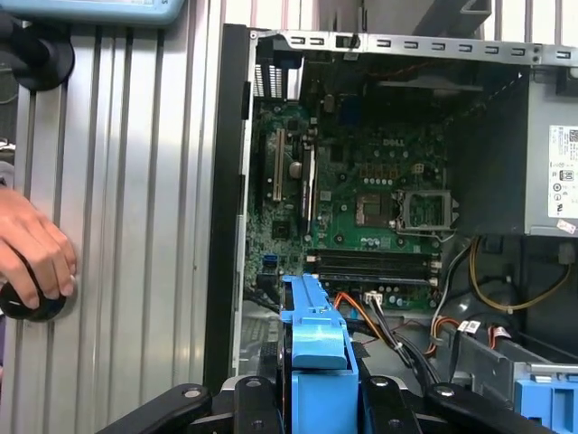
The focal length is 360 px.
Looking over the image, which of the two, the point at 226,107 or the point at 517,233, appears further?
the point at 517,233

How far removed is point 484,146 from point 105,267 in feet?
1.511

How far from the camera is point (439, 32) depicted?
0.425 metres

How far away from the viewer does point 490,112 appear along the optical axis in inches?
13.94

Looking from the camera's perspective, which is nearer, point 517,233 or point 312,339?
point 312,339

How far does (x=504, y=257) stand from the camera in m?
0.444

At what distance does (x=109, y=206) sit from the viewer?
45.2 centimetres

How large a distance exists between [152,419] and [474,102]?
0.400 m

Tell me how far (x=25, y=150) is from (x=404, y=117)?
0.465 meters

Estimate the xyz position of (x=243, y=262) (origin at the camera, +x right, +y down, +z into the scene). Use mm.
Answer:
(-34, 33, 283)

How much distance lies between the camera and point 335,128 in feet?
1.437

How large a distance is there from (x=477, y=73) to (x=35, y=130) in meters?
0.507

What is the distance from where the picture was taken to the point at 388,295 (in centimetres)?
42.6

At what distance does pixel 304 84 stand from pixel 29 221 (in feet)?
1.144

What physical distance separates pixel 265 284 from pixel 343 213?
0.127 m

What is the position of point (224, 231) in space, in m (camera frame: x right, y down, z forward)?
(-0.048, 0.008, 0.278)

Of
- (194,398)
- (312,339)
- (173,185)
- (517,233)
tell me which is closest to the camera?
(194,398)

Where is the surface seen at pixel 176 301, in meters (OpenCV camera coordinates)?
(-0.138, 0.101, 0.449)

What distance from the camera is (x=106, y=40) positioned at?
0.458 m

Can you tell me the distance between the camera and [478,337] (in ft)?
1.159

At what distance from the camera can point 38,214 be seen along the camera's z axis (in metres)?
0.427

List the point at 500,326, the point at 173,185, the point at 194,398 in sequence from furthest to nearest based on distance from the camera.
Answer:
the point at 173,185 > the point at 500,326 > the point at 194,398

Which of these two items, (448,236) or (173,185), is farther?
(173,185)
